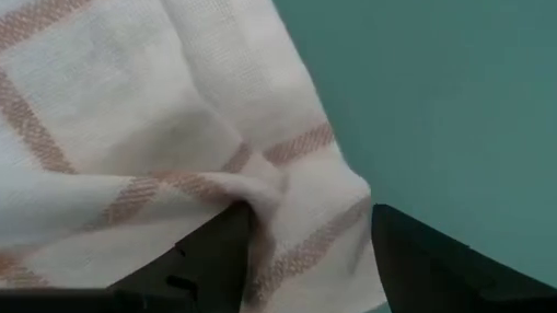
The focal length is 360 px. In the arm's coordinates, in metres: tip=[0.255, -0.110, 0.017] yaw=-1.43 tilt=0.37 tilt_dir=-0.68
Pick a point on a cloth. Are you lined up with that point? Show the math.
Cloth: at (256, 195)
Going straight down, the gripper lands at: (288, 203)
Gap right in the image ≈ -0.015 m
Gap up in the image ≈ 0.006 m
Image right, in the arm's axes = (cos(yaw), sin(yaw)) = (cos(-1.43), sin(-1.43)) = (0.140, -0.990)
Image up, in the arm's axes = (-sin(yaw), cos(yaw)) = (0.990, 0.140)
Move = gap right * image right + gap up * image up = -0.015 * (0.140, -0.990) + 0.006 * (0.990, 0.140) = (0.004, 0.016) m
Goal = tip + move = (0.255, -0.110) + (0.004, 0.016) = (0.259, -0.094) m
Length of the move = sqrt(0.004^2 + 0.016^2) = 0.016 m
Lined up (within 0.02 m)? 0.016 < 0.02, so yes
